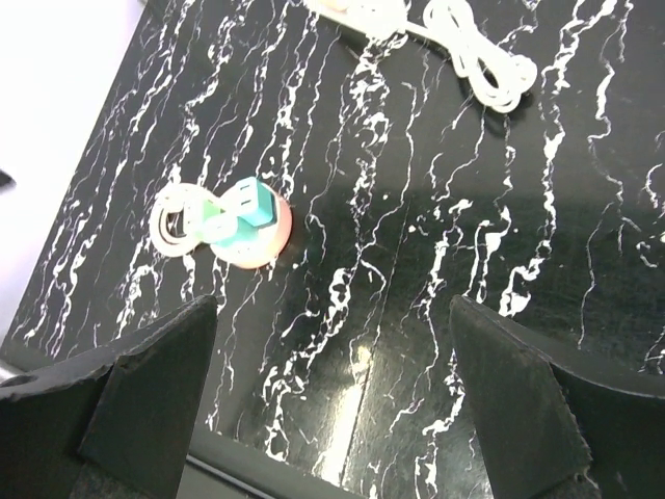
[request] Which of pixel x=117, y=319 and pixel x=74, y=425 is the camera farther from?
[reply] pixel x=117, y=319
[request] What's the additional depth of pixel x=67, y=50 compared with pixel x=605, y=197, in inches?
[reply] 13.5 inches
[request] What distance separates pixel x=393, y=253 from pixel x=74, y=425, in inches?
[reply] 14.4 inches
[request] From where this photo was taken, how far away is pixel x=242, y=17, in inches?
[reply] 24.9 inches
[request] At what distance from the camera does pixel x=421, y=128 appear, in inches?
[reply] 17.7 inches
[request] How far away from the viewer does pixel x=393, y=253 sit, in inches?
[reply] 16.6 inches
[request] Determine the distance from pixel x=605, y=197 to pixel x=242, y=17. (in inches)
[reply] 22.5 inches
